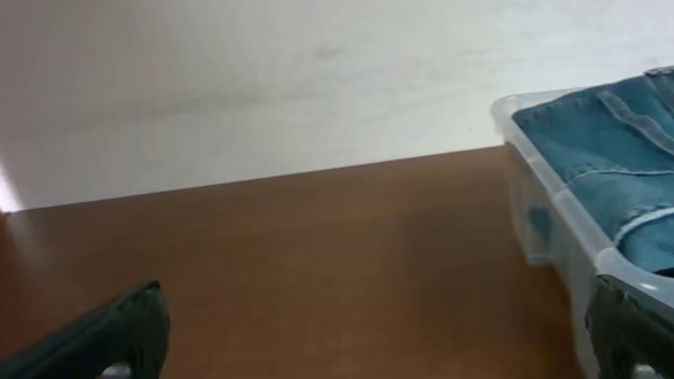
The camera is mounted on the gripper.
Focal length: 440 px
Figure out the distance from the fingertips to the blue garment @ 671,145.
The blue garment @ 671,145 is 11.3 inches away.
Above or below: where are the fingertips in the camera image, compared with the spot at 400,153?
The fingertips appear below the spot at 400,153 in the camera image.
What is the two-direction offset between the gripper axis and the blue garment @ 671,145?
Go 7.9 inches right and 2.3 inches down.
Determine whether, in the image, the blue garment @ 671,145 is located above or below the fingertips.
In the image, the blue garment @ 671,145 is above the fingertips.
